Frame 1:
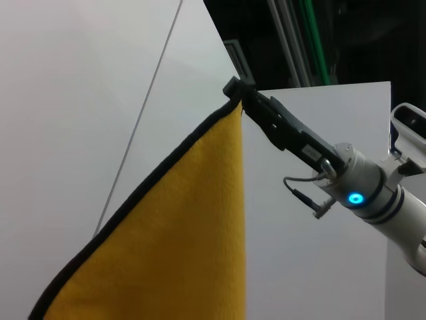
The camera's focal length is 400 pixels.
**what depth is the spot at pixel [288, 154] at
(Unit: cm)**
Approximately 108 cm

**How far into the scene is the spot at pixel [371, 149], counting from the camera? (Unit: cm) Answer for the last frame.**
Approximately 101 cm

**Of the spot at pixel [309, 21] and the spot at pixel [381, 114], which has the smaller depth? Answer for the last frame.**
The spot at pixel [381, 114]

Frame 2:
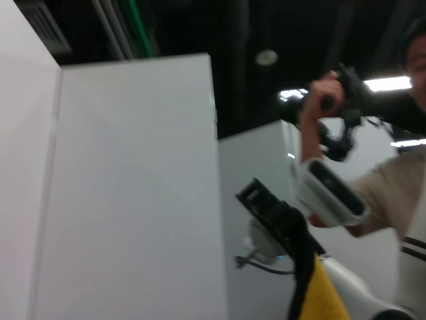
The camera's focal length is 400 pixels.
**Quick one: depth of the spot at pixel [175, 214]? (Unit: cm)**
Approximately 93 cm

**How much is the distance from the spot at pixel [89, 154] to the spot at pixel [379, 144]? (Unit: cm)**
Approximately 98 cm

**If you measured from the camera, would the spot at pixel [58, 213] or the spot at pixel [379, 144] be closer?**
The spot at pixel [58, 213]

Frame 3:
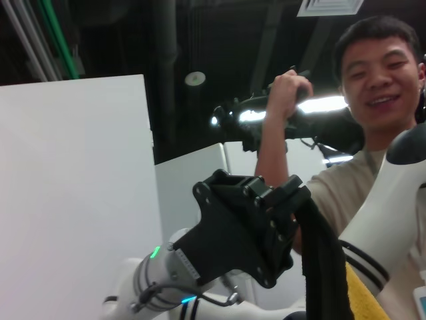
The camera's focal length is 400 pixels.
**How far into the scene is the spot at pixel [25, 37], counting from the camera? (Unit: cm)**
Approximately 263 cm

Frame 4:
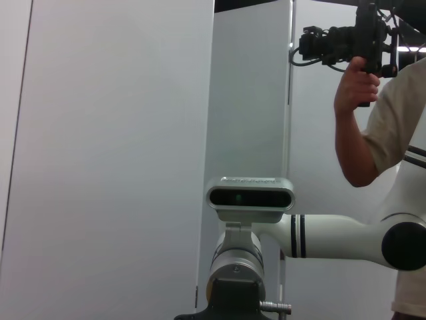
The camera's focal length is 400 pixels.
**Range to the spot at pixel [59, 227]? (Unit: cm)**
Approximately 85 cm

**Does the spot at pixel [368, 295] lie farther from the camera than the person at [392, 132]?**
Yes

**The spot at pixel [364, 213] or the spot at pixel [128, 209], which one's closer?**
The spot at pixel [128, 209]

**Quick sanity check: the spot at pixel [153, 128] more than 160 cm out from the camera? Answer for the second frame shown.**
No

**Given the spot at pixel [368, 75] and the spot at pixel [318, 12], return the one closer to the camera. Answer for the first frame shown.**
The spot at pixel [318, 12]

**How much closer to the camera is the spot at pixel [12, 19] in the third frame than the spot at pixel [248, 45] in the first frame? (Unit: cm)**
59 cm

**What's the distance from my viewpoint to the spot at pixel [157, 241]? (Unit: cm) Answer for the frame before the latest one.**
Approximately 86 cm

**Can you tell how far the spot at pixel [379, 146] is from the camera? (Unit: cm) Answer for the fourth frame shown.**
Approximately 94 cm

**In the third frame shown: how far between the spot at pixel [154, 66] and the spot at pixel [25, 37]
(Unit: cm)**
Approximately 111 cm

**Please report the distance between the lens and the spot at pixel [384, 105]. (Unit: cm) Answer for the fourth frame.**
Approximately 94 cm

